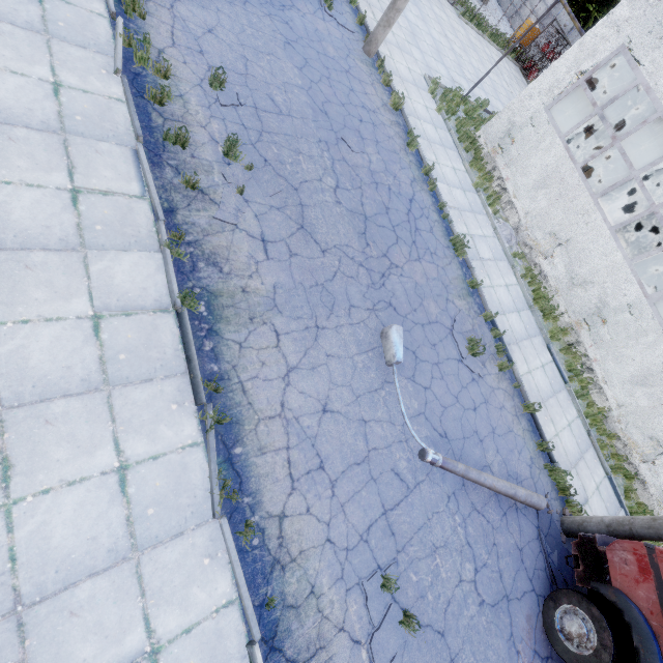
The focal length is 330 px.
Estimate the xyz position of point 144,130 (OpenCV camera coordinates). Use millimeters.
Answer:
(-3303, -3559, 5855)

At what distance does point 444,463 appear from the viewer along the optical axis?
22.0 ft

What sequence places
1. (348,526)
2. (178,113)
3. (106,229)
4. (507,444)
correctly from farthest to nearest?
(507,444) > (178,113) > (348,526) > (106,229)

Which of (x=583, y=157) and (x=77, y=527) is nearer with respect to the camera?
(x=77, y=527)

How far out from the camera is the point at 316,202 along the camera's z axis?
7715 millimetres

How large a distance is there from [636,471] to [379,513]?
1177 centimetres

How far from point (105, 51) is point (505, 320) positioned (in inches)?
467

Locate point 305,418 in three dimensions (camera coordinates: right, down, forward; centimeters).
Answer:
(-45, 147, 565)

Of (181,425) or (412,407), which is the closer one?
(181,425)

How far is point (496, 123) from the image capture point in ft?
45.9

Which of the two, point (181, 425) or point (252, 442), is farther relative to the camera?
point (252, 442)

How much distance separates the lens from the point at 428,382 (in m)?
7.70

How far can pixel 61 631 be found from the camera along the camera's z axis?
10.9 ft

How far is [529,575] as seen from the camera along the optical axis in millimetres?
7355

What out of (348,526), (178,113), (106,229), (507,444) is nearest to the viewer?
(106,229)

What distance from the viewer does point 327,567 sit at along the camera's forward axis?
197 inches

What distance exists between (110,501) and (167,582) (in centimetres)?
117

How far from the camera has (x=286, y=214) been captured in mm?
7047

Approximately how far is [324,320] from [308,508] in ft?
10.9

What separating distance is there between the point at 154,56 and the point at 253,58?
268cm

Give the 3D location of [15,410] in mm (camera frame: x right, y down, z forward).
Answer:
(-3539, 886, 3707)

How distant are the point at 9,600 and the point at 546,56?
126 feet

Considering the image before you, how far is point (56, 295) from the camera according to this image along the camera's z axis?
429cm
